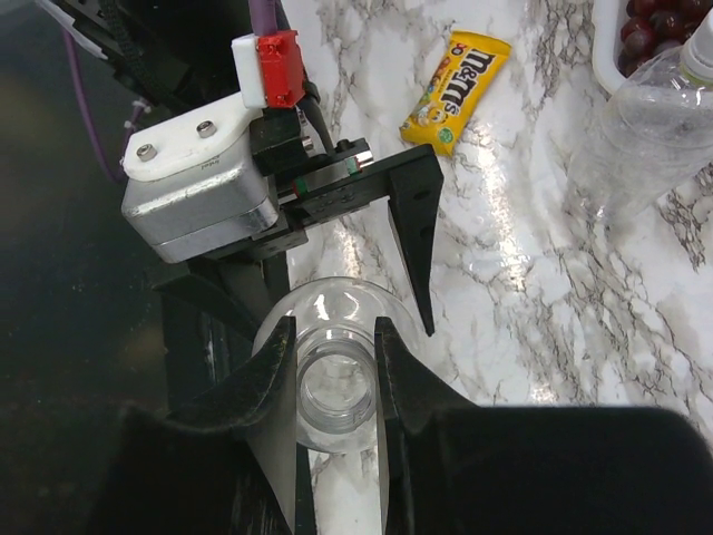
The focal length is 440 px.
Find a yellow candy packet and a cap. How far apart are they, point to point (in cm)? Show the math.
Yellow candy packet: pixel (474, 58), depth ≈ 43.5 cm
Cap: pixel (696, 55), depth ≈ 22.1 cm
Gap across the image ≈ 11.7 cm
Depth gap = 43.5 - 22.1 = 21.4 cm
Total distance = sqrt(gap across the image^2 + depth gap^2) = sqrt(11.7^2 + 21.4^2) = 24.4 cm
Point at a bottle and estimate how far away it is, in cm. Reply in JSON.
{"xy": [335, 311], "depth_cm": 15.5}
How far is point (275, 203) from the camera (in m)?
0.141
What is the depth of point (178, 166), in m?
0.126
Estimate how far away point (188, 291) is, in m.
0.200
